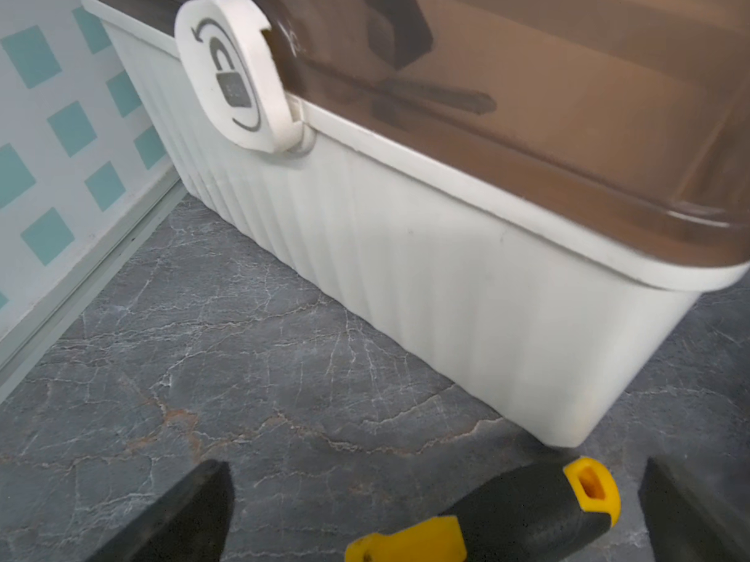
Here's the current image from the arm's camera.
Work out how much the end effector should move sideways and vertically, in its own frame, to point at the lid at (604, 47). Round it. right 4 centimeters, up 8 centimeters
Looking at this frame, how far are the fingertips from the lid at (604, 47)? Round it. ~10 centimeters
